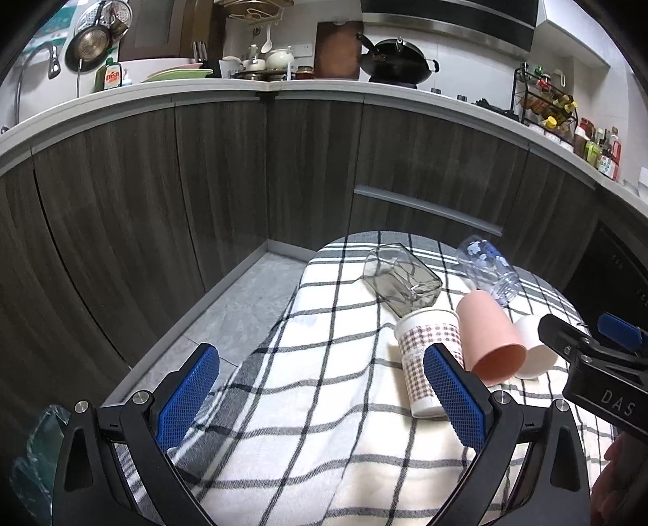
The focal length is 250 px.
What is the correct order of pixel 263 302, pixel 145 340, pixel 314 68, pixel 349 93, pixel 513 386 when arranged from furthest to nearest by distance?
pixel 314 68, pixel 263 302, pixel 349 93, pixel 145 340, pixel 513 386

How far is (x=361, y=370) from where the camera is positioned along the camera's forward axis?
0.24 meters

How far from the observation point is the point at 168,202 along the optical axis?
1.870ft

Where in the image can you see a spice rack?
(538, 97)

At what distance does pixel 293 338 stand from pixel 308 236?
33.42 inches

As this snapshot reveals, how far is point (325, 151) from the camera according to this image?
83.4cm

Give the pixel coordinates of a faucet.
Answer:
(54, 67)

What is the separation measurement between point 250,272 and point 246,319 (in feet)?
0.92

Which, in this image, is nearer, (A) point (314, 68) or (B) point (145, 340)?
(B) point (145, 340)

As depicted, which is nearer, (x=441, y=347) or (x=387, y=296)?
(x=441, y=347)

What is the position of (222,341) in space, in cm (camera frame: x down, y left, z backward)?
(23.6, 34.7, -80.6)

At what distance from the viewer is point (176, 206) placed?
1.972ft

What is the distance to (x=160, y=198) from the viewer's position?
1.766ft

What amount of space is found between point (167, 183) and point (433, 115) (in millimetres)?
811

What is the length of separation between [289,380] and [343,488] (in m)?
0.11

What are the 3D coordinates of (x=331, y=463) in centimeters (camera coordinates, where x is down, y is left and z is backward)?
(14.6, -0.8, -15.2)

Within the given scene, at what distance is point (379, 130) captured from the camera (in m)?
0.72

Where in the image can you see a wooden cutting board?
(338, 50)

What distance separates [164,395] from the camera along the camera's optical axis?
65 millimetres

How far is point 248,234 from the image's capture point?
1.01 m

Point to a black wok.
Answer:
(399, 60)

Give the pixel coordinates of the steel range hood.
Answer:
(445, 24)

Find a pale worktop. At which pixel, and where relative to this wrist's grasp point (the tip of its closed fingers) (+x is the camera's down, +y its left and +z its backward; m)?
(324, 87), offset (-0.669, -0.010, -0.539)
